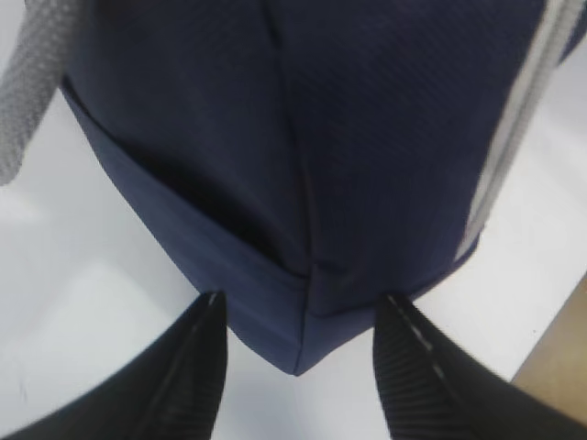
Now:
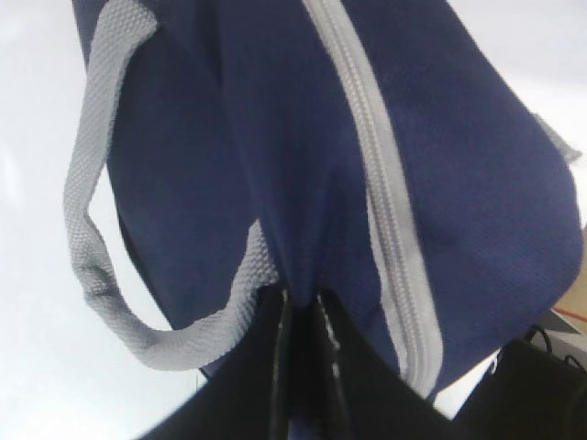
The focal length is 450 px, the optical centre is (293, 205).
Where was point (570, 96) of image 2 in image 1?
[561, 148]
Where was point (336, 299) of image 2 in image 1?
on the gripper
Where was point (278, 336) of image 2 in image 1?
on the gripper
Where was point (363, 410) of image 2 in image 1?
on the gripper
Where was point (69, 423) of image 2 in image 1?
out of view
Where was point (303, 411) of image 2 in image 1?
on the gripper
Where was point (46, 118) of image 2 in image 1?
out of view
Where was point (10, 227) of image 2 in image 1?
out of view
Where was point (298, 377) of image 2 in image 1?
on the gripper
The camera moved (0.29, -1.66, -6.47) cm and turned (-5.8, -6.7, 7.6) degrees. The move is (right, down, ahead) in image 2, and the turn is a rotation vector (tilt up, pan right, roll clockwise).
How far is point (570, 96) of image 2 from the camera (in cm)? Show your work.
Same point in image 1: (561, 148)
Lens distortion: small
Corrected for the turn = (561, 148) rotated by (5.8, 6.7, -7.6) degrees = (631, 51)
Parallax in x = 631 - 570 = 61 px
Pixels from centre = 631 - 293 = 338 px
Depth = (focal length * move right - pixels from centre * move ahead) / parallax = (450 * 0.29 - 338 * (-6.47)) / 61 = (130.5 - (-2186.86)) / 61 = 2317.36 / 61 = 38.0 cm
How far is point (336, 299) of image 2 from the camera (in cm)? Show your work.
Same point in image 1: it moves with the camera, so can't triangulate
Estimated depth ≈ 11.2 cm
